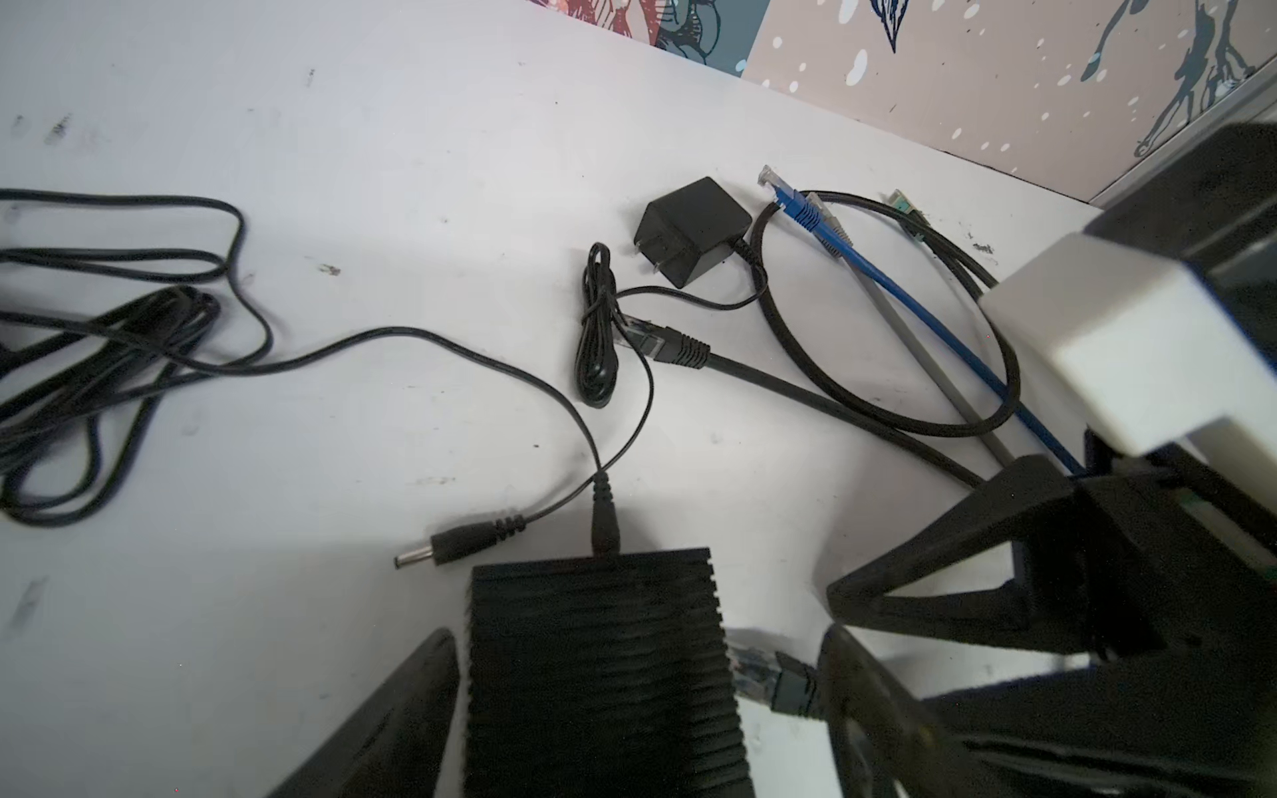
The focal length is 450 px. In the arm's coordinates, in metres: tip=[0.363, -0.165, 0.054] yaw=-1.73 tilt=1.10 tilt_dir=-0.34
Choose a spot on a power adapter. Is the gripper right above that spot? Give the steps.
Power adapter: pixel (694, 223)
Where the gripper would land: (606, 658)
Offset right in the image ≈ 0.037 m
Offset up in the image ≈ 0.168 m
Image right, in the arm's axes = (cos(yaw), sin(yaw)) = (cos(-1.73), sin(-1.73)) = (-0.159, -0.987)
Image up, in the arm's axes = (-sin(yaw), cos(yaw)) = (0.987, -0.159)
Move = offset right · image right + offset up · image up = 0.037 · (-0.159, -0.987) + 0.168 · (0.987, -0.159) = (0.160, -0.063) m
New position = tip + move = (0.363, -0.165) + (0.160, -0.063) = (0.523, -0.228) m
Distance to move = √(0.160² + (-0.063)²) = 0.172 m
Lined up (within 0.02 m)? 0.172 ≥ 0.02, so no
